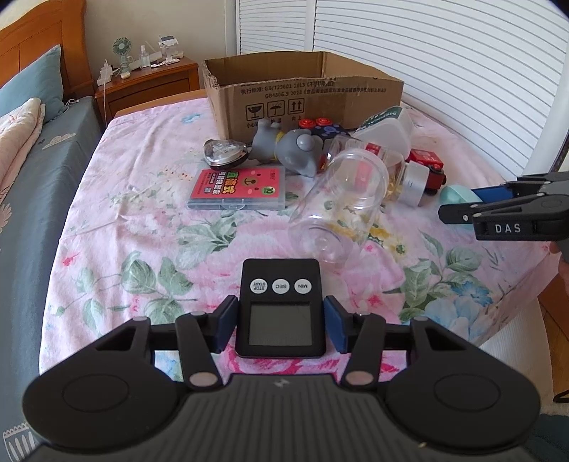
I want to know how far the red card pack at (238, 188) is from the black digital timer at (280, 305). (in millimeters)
Approximately 121 millimeters
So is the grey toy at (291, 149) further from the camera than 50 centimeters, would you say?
No
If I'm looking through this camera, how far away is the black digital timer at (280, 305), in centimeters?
Approximately 15.0 centimeters
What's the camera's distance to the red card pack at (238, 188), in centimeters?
Approximately 22.9 centimeters
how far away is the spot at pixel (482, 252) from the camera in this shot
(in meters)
Approximately 0.193 meters
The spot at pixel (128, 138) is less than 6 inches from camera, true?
No
